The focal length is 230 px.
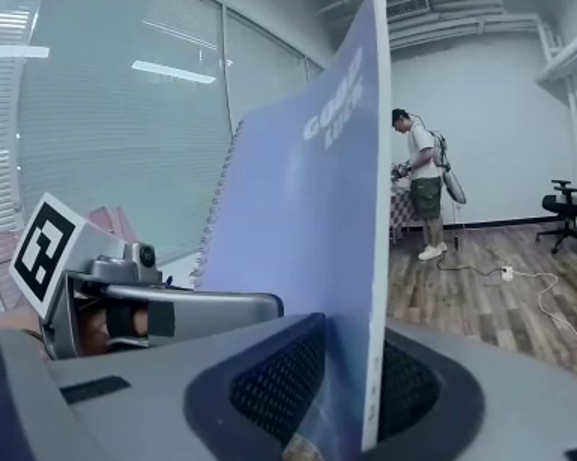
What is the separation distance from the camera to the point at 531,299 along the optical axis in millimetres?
1002

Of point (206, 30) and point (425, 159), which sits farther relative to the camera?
point (425, 159)

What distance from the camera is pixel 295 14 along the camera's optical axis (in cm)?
174.6

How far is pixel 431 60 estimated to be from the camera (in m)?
2.138

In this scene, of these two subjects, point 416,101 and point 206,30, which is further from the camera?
point 416,101

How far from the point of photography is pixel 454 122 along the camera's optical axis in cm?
221.8

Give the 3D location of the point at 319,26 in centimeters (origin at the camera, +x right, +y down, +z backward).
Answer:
(25.0, -247.8, -212.9)

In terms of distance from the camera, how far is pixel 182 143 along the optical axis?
1.124 metres

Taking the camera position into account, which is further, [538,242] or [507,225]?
[507,225]

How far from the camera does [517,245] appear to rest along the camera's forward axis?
1.658 m

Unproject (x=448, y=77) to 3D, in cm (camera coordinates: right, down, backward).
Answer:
(201.7, -201.7, -208.1)

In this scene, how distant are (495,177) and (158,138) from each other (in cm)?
342.7

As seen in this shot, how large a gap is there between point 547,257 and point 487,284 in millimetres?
826

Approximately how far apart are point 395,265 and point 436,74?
259.1 centimetres

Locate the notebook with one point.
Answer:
(313,201)

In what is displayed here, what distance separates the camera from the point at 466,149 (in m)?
2.222

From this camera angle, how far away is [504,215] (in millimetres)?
2124

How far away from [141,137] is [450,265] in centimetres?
251.4
